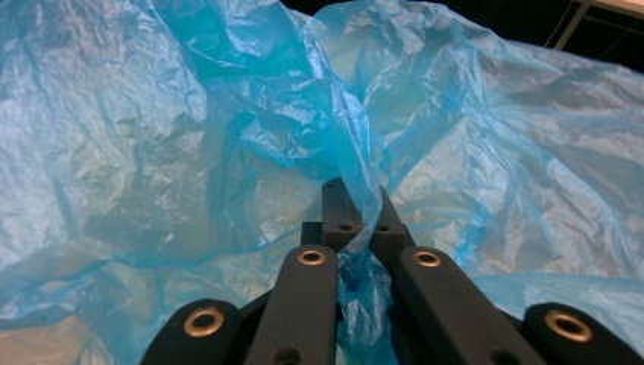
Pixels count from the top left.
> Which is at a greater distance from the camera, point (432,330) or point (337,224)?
point (337,224)
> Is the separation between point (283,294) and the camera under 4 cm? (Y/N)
N
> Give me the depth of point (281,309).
roughly 6 cm
